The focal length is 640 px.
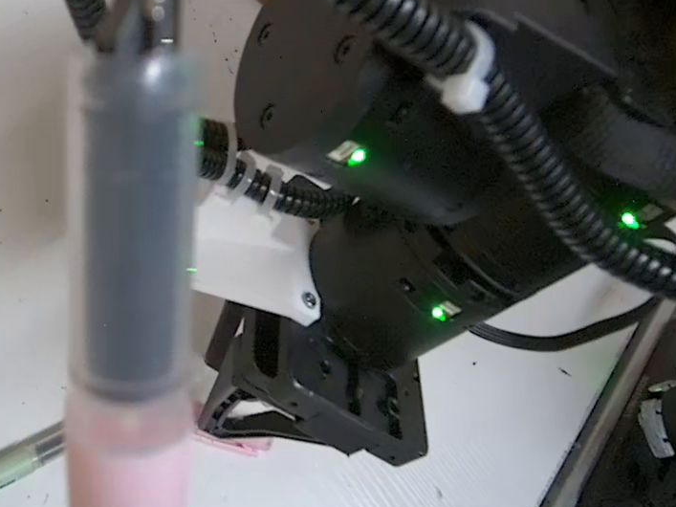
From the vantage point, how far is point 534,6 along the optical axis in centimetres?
13.9

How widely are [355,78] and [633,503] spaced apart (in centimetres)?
41.1

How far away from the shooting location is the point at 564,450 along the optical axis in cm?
47.6

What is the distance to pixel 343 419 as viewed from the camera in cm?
23.2

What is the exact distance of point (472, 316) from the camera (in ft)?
0.731

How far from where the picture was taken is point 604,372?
1.732ft

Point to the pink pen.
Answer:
(126, 483)

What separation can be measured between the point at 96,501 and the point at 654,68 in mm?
151

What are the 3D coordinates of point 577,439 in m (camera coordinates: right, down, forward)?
(0.141, 0.111, 0.491)

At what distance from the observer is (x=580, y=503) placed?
463mm

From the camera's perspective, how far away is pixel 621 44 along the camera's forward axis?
0.158 metres

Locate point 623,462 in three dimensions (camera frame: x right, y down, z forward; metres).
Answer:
(0.164, 0.120, 0.484)

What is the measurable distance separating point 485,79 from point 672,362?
47.9cm

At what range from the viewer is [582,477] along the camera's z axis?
472 millimetres
